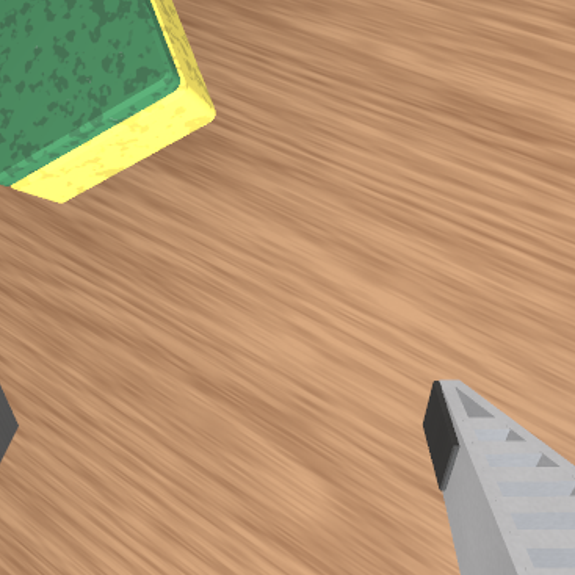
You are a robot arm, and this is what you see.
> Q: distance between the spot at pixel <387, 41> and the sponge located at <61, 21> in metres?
0.082 meters
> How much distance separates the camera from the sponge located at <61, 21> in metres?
0.128 meters
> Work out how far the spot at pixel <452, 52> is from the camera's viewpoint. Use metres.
0.126 meters
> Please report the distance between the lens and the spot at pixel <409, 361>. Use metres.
0.124 meters
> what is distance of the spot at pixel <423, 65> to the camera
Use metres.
0.127 meters
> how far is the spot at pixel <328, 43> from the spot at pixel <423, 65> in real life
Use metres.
0.026 meters
